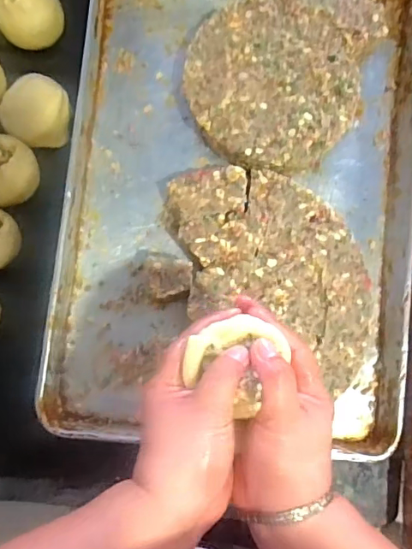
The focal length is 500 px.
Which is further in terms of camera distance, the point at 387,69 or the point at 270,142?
the point at 387,69

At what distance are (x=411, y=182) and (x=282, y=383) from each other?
0.398 metres

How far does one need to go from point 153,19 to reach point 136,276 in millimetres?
326

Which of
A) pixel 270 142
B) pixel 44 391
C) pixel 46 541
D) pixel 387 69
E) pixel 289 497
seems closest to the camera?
pixel 46 541

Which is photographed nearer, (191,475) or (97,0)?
(191,475)

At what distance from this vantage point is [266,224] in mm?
573

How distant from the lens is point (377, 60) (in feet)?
2.238

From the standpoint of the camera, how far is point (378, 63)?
681 millimetres

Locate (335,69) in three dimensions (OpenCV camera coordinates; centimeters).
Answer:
(15.2, -23.9, 61.1)

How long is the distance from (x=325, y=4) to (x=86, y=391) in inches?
21.04

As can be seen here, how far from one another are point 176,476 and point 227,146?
0.400m

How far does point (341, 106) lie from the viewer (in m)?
0.608

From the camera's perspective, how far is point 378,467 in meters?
0.601

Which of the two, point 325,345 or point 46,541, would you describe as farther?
point 325,345

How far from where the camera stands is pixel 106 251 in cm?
60.5

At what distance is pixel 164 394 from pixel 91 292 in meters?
0.287

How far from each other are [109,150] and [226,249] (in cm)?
19.3

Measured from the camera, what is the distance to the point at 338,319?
0.558m

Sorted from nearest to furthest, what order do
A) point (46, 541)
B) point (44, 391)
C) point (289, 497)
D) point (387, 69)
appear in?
1. point (46, 541)
2. point (289, 497)
3. point (44, 391)
4. point (387, 69)

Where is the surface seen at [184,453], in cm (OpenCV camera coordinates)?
(-1.3, 11.4, 31.1)

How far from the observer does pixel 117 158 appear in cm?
62.2

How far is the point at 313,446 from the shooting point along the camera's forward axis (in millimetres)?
322

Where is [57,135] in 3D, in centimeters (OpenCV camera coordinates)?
(-17.1, -15.9, 59.8)
